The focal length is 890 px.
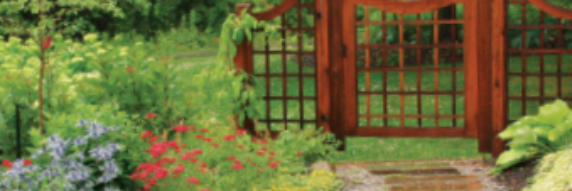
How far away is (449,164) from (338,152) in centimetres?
102

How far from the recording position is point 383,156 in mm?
8146

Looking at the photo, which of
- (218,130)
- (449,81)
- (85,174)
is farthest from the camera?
(449,81)

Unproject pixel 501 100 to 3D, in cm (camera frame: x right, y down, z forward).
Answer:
(170, 4, 703)

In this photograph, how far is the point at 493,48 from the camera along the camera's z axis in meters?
6.99

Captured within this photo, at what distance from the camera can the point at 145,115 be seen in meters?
5.51

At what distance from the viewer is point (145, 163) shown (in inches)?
187

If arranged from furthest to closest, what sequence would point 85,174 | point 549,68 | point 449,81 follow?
point 549,68 > point 449,81 > point 85,174

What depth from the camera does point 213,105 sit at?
6758 millimetres

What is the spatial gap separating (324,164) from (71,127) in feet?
8.27

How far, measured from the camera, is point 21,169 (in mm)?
4067

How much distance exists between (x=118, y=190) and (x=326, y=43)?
3205 millimetres

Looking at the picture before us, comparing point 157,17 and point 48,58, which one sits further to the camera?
point 157,17

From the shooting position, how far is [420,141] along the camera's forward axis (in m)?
9.15

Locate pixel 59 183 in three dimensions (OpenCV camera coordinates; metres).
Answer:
(-1.03, 0.40, 4.04)

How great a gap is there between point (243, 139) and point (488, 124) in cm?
216

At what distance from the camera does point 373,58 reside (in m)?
13.7

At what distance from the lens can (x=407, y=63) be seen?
13943 mm

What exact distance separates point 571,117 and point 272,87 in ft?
24.3

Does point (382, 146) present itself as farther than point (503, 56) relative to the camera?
Yes

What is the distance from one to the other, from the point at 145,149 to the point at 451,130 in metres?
3.26

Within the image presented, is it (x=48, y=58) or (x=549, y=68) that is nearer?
(x=48, y=58)

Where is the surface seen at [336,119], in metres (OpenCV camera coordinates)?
(0.42, 0.20, 7.40)
